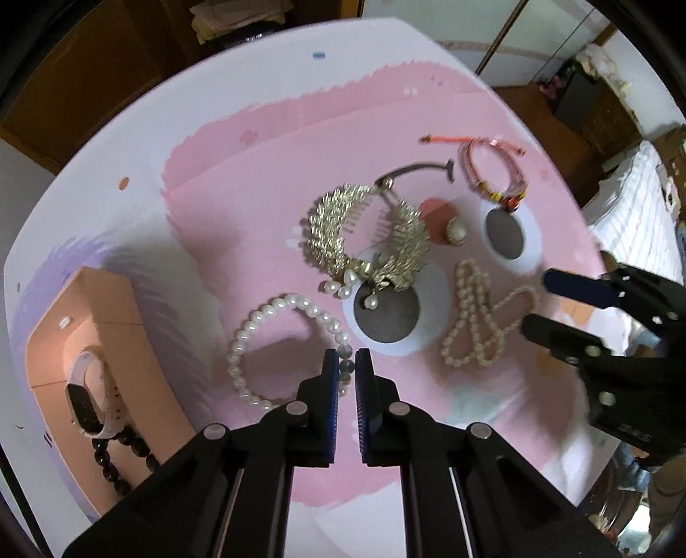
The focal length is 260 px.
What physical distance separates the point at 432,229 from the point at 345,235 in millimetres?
58

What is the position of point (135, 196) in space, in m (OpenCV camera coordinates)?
(-0.162, -0.075, 0.151)

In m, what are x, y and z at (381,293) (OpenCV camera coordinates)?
(0.024, 0.001, 0.157)

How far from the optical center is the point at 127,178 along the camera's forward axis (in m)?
0.151

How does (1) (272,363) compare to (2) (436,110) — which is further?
(2) (436,110)

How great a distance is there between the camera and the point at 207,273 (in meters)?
0.150

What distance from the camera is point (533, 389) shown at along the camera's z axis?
0.157m

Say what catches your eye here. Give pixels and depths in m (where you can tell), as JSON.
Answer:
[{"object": "pink mat", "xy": [240, 206], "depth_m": 0.156}, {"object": "gold leaf hair comb", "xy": [369, 241], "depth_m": 0.160}, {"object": "white pearl bracelet", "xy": [275, 309]}, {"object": "open peach box", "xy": [107, 326]}, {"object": "red cord bracelet", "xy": [497, 176]}, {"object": "white wristband", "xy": [94, 399]}]

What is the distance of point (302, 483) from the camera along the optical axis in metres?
0.138

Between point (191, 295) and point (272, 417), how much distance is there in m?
0.108

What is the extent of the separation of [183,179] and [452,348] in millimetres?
220

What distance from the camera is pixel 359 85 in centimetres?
17.6

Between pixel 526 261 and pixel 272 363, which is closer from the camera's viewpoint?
pixel 272 363

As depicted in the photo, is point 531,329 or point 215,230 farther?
point 215,230

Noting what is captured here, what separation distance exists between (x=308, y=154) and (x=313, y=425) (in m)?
0.163

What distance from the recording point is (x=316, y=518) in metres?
0.135

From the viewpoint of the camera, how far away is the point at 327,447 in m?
0.071

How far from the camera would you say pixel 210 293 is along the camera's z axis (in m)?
0.149
